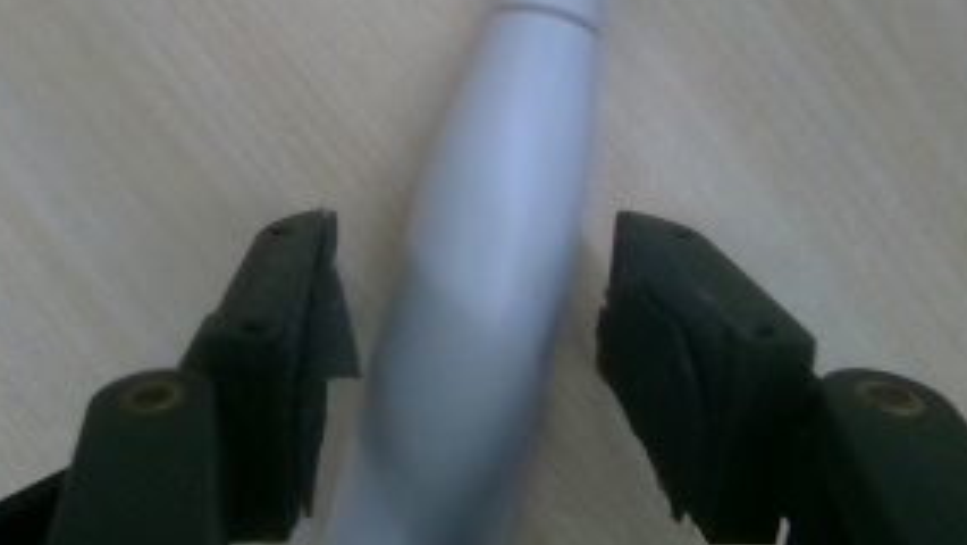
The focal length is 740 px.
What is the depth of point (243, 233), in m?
0.12
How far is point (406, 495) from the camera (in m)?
0.10
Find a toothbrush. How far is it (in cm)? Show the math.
Location: (427, 492)
Opposite edges: (416, 204), (577, 244)
Apparent size = √((577 − 416)² + (244 − 204)²) = 166 px
True size ≈ 2.5 cm
Depth = focal length × true size / apparent size = 740 × 2.5 / 166 = 11.1 cm
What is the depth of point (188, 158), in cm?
12.2
